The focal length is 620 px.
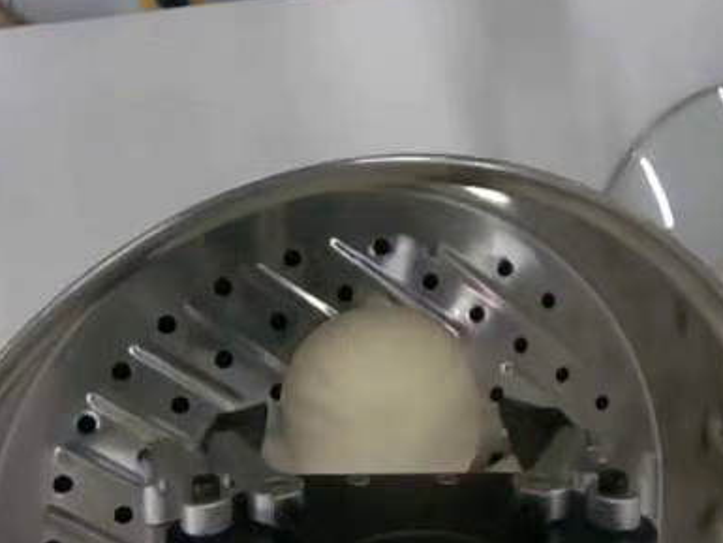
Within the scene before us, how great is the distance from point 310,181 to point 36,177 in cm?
24.9

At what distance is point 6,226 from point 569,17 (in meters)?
0.380

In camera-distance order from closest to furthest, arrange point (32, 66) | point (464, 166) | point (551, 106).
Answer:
point (464, 166) < point (32, 66) < point (551, 106)

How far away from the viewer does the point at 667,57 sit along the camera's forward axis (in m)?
0.441

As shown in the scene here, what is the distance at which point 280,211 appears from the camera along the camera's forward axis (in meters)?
0.230

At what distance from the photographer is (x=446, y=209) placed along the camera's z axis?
0.804 ft

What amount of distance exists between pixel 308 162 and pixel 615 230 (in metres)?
0.229

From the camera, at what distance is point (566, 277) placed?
0.851ft

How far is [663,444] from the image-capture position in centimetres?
27.1

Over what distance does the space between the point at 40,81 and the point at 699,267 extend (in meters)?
0.341

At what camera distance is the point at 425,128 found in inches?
15.81

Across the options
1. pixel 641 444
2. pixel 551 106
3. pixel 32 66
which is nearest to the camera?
pixel 641 444

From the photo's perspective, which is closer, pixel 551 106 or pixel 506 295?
pixel 506 295

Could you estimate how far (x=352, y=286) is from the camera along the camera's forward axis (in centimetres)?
24.2

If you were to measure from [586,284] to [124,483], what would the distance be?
0.198 m

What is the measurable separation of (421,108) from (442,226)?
0.177m

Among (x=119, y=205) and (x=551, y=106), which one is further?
(x=551, y=106)

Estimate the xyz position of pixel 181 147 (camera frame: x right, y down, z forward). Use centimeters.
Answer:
(-10.7, -7.3, 36.6)

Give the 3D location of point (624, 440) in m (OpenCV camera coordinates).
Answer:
(0.118, 0.076, 0.277)

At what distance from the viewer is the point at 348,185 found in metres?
0.175

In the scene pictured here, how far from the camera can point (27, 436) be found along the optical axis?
0.211 metres

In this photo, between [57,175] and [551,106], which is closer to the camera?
[57,175]

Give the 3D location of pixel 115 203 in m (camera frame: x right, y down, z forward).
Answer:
(-0.143, -0.039, 0.359)
